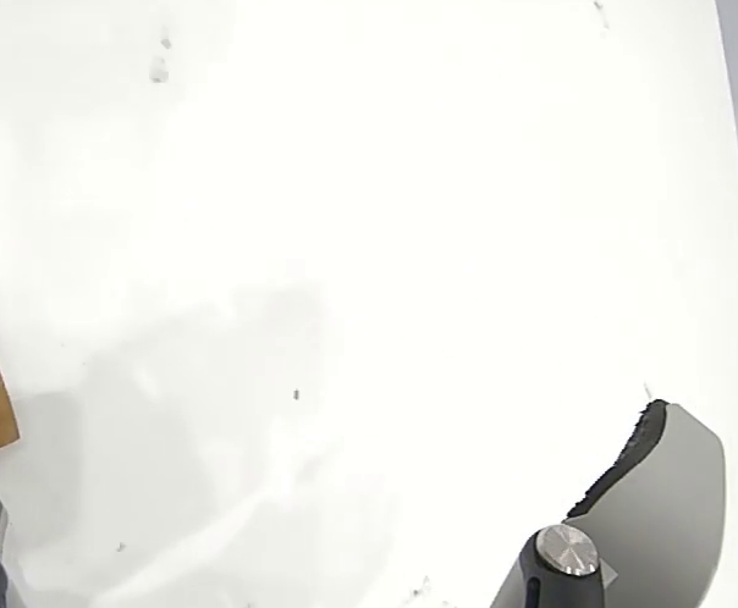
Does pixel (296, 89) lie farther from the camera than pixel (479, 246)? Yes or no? No
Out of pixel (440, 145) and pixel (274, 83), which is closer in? When pixel (440, 145) and pixel (274, 83) are compared by distance to the camera, the closer is pixel (274, 83).
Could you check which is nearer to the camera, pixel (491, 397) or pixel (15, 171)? Comparing pixel (491, 397) with pixel (15, 171), the nearer to the camera is pixel (15, 171).
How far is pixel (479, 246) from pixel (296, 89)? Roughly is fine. In the real scene, pixel (479, 246) and pixel (296, 89) are separated by 9 centimetres, point to point.
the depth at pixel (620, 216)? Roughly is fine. Looking through the camera, pixel (620, 216) is about 29 centimetres away.
